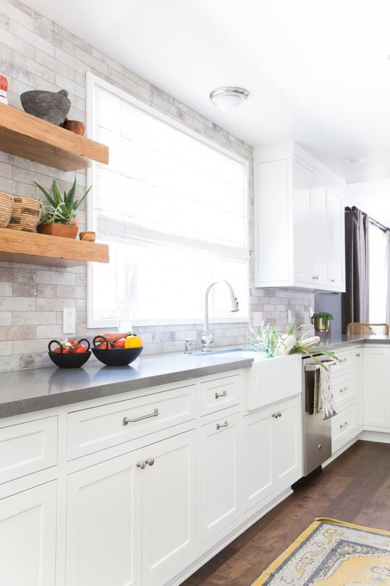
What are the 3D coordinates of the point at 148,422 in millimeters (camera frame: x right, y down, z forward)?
(-169, 473, 1896)

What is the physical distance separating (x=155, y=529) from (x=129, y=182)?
1816mm

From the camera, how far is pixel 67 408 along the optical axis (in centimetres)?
155

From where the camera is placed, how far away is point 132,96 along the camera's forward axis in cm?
295

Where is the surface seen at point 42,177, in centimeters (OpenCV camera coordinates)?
(-68, -52, 232)

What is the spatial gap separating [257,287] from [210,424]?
212cm

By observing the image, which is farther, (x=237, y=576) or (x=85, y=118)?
(x=85, y=118)

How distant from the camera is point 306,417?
130 inches

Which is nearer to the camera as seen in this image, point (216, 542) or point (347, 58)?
point (216, 542)

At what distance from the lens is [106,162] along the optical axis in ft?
7.66

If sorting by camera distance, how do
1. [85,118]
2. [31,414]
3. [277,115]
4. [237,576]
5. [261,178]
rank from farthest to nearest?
1. [261,178]
2. [277,115]
3. [85,118]
4. [237,576]
5. [31,414]

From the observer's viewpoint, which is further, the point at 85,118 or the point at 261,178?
the point at 261,178

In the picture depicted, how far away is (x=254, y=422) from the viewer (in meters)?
2.69

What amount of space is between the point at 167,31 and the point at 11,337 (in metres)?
1.66

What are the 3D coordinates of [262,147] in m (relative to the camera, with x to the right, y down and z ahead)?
(0.56, -1.19, 4.27)

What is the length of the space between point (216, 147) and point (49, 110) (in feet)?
6.07

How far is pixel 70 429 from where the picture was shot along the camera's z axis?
1560mm

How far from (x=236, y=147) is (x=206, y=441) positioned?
2570 mm

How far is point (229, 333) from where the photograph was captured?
3861 mm

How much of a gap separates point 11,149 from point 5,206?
37 centimetres

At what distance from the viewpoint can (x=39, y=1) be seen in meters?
2.30

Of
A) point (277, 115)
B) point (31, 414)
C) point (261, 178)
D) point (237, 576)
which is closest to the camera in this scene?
point (31, 414)

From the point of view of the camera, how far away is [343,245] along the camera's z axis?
529 cm
